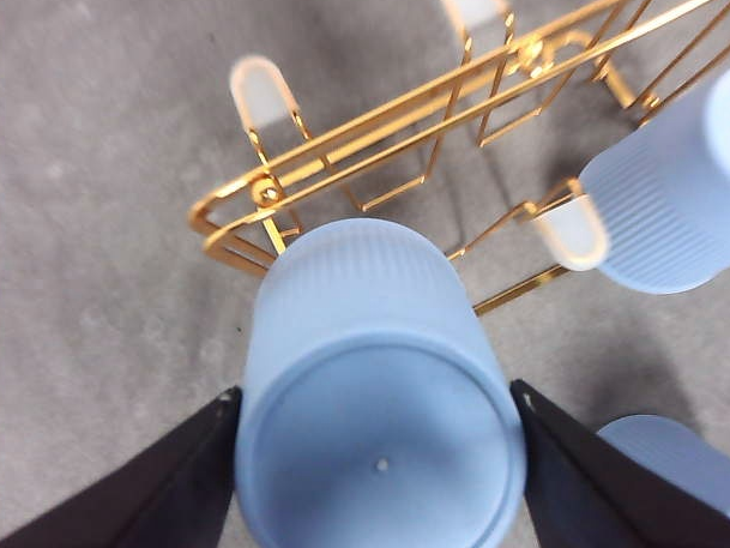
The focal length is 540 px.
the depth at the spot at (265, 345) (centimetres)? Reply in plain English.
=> From the viewpoint of this photo, the spot at (265, 345) is 11.5 cm away.
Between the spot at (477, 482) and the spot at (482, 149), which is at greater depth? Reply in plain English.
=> Ranking the spot at (477, 482) and the spot at (482, 149) by depth, the farther comes out as the spot at (482, 149).
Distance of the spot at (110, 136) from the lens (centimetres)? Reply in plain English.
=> The depth of the spot at (110, 136) is 35.2 cm.
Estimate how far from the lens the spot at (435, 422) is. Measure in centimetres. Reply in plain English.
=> Relative to the camera, the spot at (435, 422) sits at a depth of 10.5 cm.
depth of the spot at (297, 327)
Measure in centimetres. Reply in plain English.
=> The depth of the spot at (297, 327) is 11.1 cm.
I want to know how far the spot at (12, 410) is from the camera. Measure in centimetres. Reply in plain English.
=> Judging by eye, the spot at (12, 410) is 34.1 cm from the camera.
